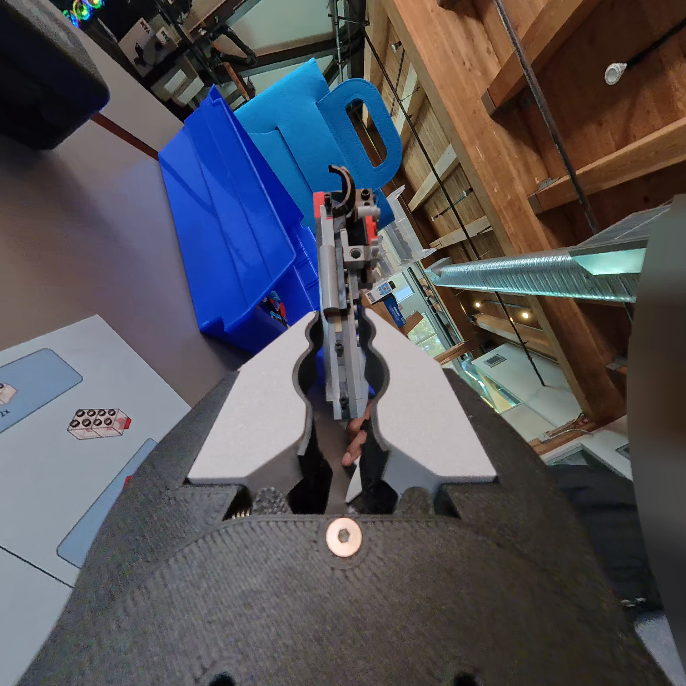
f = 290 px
farther one between the instruction sheet at (56, 426) and the surface at (118, 45):
the surface at (118, 45)
the blue bin at (223, 238) z-depth:
9.8 in
dist the instruction sheet at (56, 426) to the blue bin at (223, 238):
7.2 in
depth order the small far-off box at (384, 289) vs the surface at (309, 257) - farther:
the small far-off box at (384, 289)
the surface at (31, 240) camera distance:
5.7 in
the surface at (338, 440) z-depth:
15.4 in
estimated depth of the surface at (33, 417):
4.2 in
